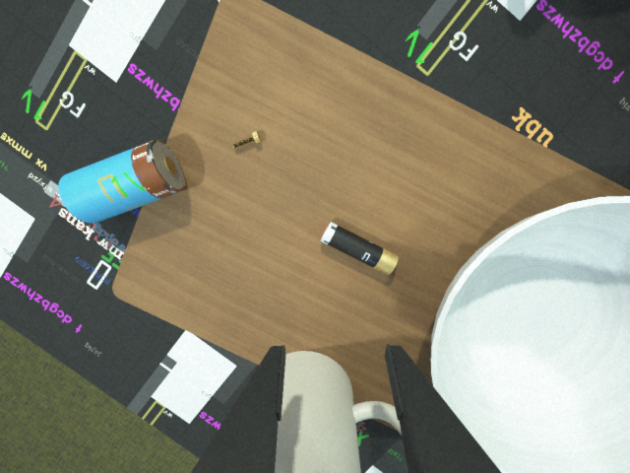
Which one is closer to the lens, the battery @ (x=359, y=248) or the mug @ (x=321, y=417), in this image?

The mug, by the look of it.

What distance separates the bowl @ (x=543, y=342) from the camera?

Roughly 21.1 cm.

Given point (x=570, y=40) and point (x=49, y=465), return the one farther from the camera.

That's point (x=49, y=465).

